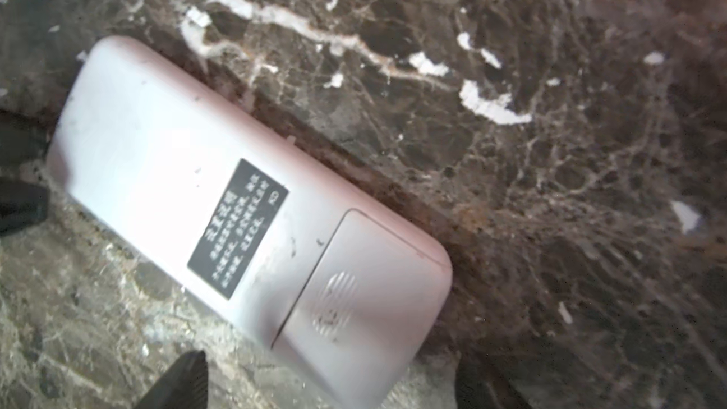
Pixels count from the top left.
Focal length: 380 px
Determine the length of the white plastic battery cover. [m] -> 0.131 meters end to end.
Tell me the width of the white plastic battery cover in the real world. [m] -> About 0.053 meters across.
From where this photo was taken, how far away is the white plastic battery cover, in m? -> I'd estimate 0.108 meters.
